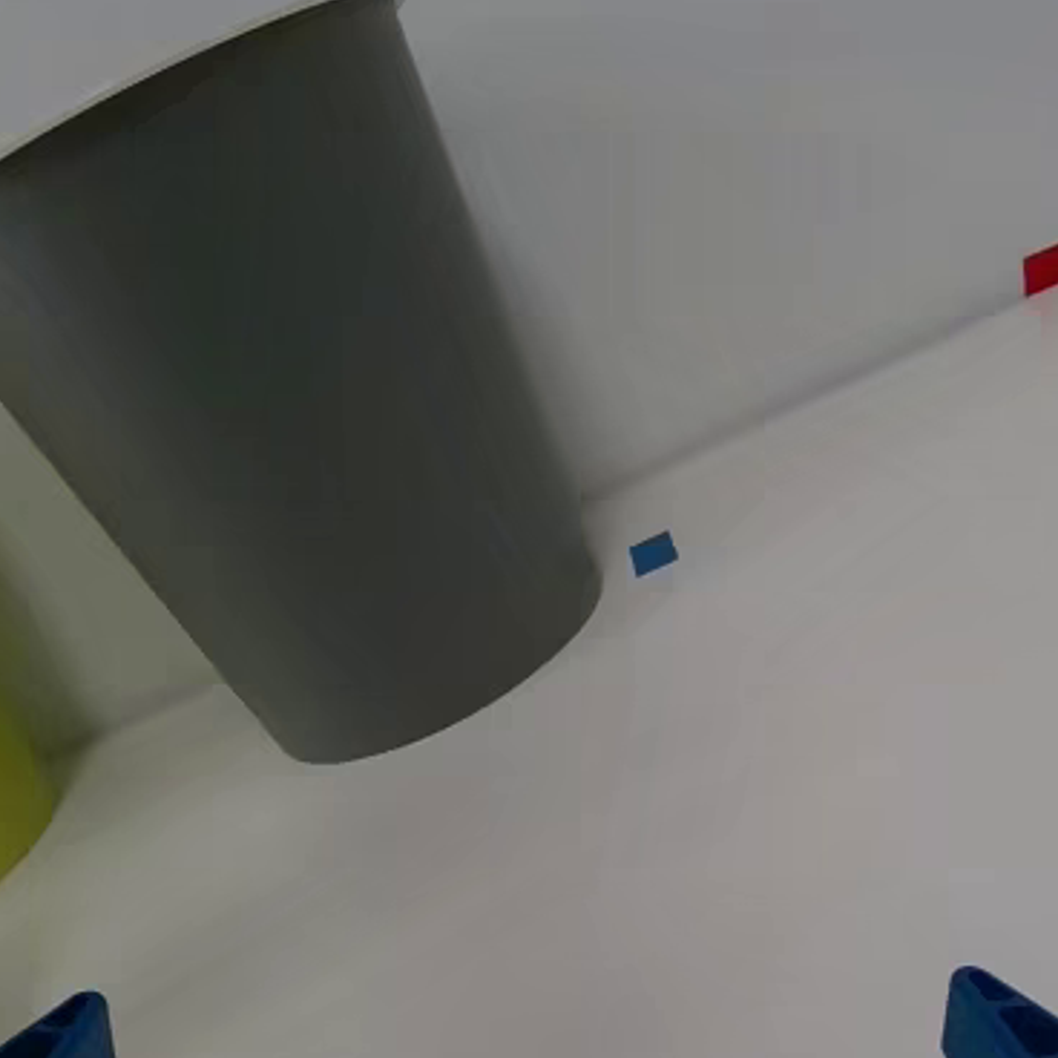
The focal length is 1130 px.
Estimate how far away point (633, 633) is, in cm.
42.0
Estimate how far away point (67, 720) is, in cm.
62.1
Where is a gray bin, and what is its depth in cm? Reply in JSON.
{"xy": [277, 398], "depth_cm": 36.4}
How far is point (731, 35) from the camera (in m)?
0.495
